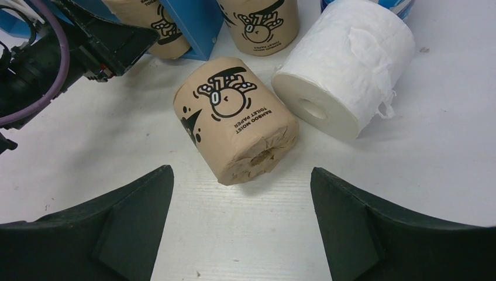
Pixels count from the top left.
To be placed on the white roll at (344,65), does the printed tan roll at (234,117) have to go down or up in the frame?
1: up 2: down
1
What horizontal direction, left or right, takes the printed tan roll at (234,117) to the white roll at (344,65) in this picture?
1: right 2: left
1
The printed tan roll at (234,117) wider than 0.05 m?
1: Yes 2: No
1
